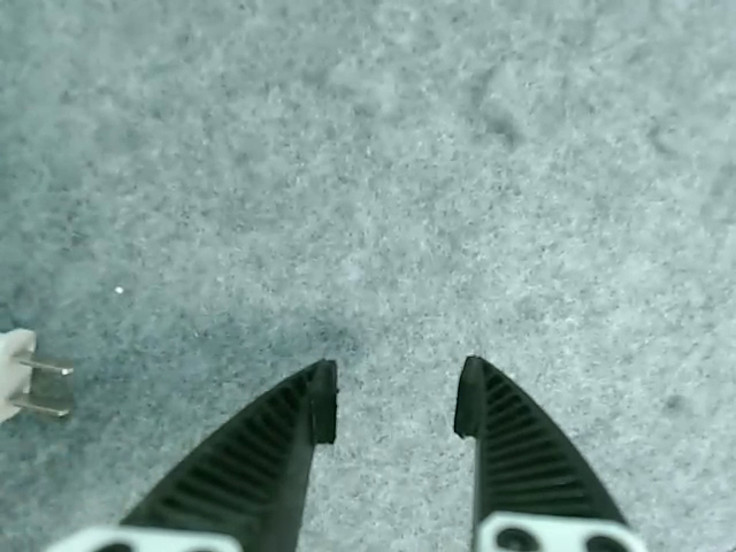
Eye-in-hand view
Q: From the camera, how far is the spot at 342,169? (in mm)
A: Roughly 148 mm.
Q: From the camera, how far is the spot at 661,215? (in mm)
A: Roughly 163 mm.
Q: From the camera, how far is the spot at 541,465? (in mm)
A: Roughly 91 mm.
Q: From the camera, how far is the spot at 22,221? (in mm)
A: Roughly 139 mm.
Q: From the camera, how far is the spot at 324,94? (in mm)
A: Roughly 145 mm.
